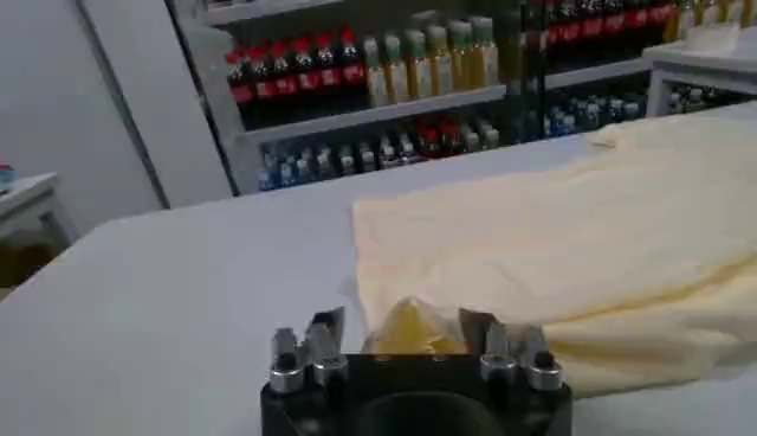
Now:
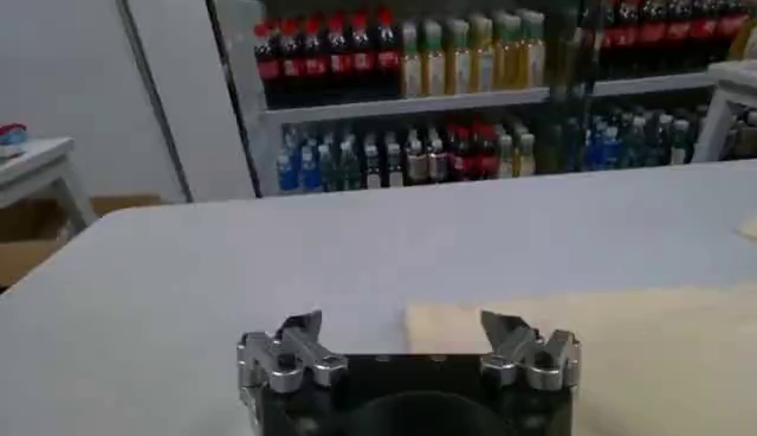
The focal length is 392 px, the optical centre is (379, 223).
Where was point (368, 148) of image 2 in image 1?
[344, 159]
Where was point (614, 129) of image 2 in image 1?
[571, 118]
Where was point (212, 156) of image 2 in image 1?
[195, 185]
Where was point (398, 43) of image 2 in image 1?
[361, 57]
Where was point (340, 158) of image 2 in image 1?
[318, 170]
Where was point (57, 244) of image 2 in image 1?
hidden
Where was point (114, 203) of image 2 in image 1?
hidden
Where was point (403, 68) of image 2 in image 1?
[369, 79]
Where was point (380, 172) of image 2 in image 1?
hidden
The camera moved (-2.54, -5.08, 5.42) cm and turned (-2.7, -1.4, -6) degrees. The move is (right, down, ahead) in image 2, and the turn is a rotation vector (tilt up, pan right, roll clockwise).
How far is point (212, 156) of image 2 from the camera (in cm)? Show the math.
In image 1: (195, 185)
Lens distortion: small
Corrected for the turn = (195, 185) rotated by (2.7, 1.4, 6) degrees = (211, 148)
Shift in y = 148 - 156 = -8 px, too small to triangulate
Depth by eye ≈ 193.2 cm
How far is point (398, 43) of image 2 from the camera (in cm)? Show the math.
In image 1: (361, 57)
Lens distortion: small
Corrected for the turn = (361, 57) rotated by (2.7, 1.4, 6) degrees = (389, 34)
Shift in x = 389 - 398 = -9 px, too small to triangulate
Depth by eye ≈ 113.9 cm
